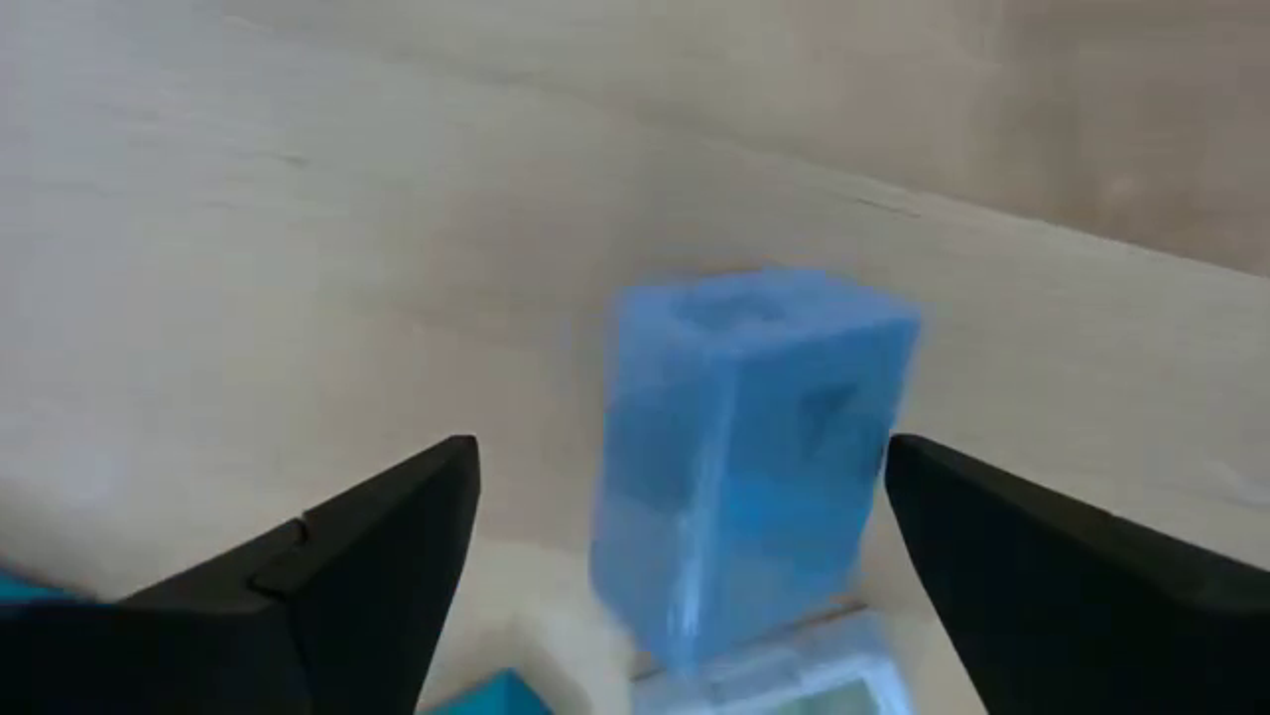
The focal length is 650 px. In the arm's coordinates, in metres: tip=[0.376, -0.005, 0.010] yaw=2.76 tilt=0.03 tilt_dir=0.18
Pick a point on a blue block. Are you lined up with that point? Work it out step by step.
Blue block: pixel (757, 356)
Where the gripper would land: (694, 462)
Gap right in the picture ≈ 0.007 m
Gap up in the picture ≈ 0.025 m
Picture right, in the arm's axes = (cos(yaw), sin(yaw)) = (cos(2.76), sin(2.76)) = (-0.928, 0.372)
Picture up, in the arm's axes = (-sin(yaw), cos(yaw)) = (-0.372, -0.928)
Move = gap right * picture right + gap up * picture up = 0.007 * (-0.928, 0.372) + 0.025 * (-0.372, -0.928) = (-0.016, -0.021) m
Goal = tip + move = (0.376, -0.005) + (-0.016, -0.021) = (0.360, -0.026) m
Length of the move = sqrt((-0.016)^2 + (-0.021)^2) = 0.026 m
Lined up (within 0.02 m)? 0.026 >= 0.02, so no
